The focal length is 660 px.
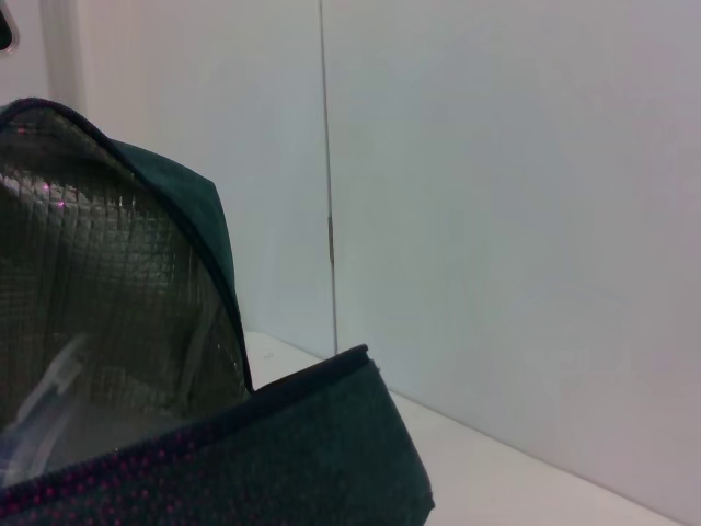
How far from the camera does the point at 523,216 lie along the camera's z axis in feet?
1.415

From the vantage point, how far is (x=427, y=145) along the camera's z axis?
48.0cm

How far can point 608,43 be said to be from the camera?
1.208 ft

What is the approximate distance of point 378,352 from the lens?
22.54 inches

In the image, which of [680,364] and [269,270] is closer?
[680,364]

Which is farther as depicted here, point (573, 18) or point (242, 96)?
point (242, 96)

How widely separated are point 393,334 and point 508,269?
0.452 feet

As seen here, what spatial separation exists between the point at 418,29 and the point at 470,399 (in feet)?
0.894

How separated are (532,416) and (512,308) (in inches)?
3.05

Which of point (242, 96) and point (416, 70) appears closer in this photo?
point (416, 70)

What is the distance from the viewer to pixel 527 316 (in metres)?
0.445

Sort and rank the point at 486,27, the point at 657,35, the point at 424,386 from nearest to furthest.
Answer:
the point at 657,35 < the point at 486,27 < the point at 424,386

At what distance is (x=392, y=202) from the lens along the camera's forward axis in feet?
1.703

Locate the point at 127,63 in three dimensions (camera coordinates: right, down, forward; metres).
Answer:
(-0.290, -0.256, 0.844)

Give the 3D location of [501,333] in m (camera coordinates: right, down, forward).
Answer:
(0.100, 0.048, 0.465)

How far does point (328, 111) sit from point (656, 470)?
360mm

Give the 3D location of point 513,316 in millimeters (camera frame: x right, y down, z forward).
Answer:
(106, 35, 454)

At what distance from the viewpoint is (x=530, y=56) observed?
405 mm

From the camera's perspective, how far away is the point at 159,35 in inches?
30.06

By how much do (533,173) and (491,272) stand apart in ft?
0.253

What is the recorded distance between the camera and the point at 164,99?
0.781 metres

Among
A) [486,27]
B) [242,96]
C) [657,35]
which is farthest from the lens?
[242,96]

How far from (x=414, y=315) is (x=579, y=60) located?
0.229 meters
